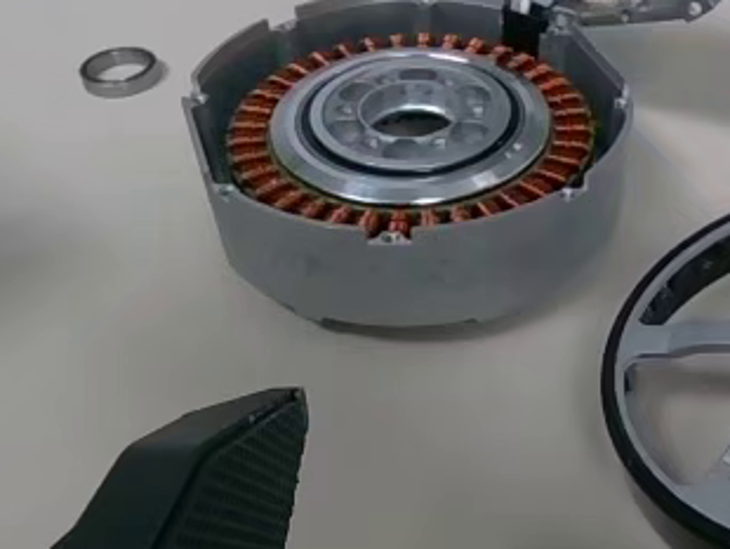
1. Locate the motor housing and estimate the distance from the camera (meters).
(401, 180), 0.18 m
